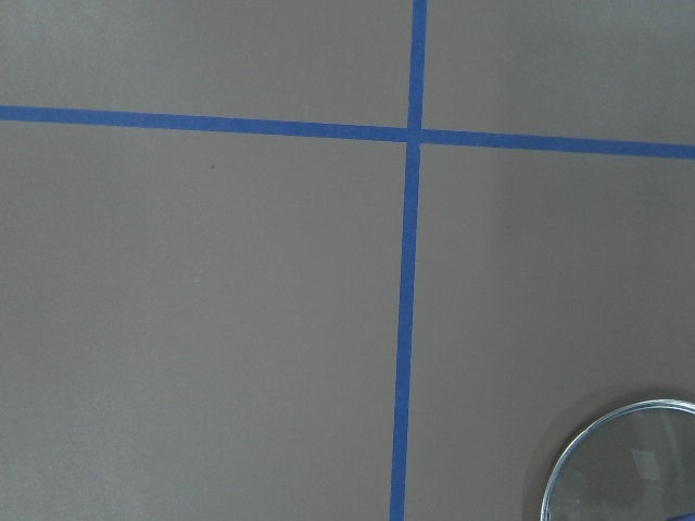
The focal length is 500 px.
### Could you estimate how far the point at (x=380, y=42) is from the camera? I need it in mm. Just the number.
352

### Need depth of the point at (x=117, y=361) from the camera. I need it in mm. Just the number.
348

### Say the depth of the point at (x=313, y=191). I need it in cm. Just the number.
35.2

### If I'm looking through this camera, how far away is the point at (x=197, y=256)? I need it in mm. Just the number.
350

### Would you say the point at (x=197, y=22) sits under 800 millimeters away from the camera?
yes

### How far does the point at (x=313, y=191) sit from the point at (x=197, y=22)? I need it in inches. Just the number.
5.6

